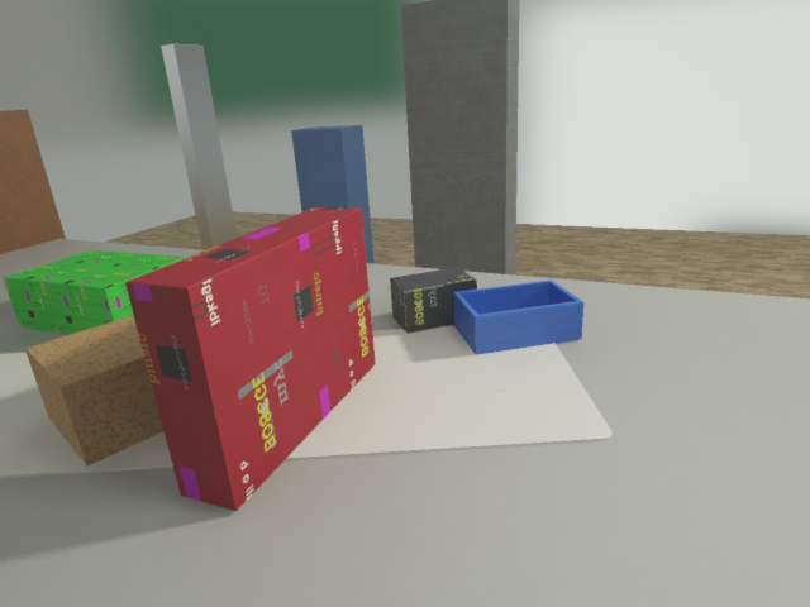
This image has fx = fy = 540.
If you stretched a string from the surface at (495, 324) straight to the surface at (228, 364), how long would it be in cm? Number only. 27.6
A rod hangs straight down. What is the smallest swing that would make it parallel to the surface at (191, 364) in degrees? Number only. 0
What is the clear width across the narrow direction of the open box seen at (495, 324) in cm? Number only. 6.3
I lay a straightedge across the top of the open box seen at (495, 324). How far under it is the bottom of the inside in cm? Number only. 3.6
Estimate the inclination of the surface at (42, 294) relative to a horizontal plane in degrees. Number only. 90
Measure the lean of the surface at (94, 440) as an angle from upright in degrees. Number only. 0
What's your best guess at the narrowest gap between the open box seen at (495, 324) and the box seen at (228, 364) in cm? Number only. 9.7
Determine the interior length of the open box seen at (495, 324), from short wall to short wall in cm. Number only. 10.2
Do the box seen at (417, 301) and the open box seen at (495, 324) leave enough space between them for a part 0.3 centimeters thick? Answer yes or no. yes
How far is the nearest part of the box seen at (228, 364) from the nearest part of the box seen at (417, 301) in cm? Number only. 7.5
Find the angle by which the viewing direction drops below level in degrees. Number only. 21
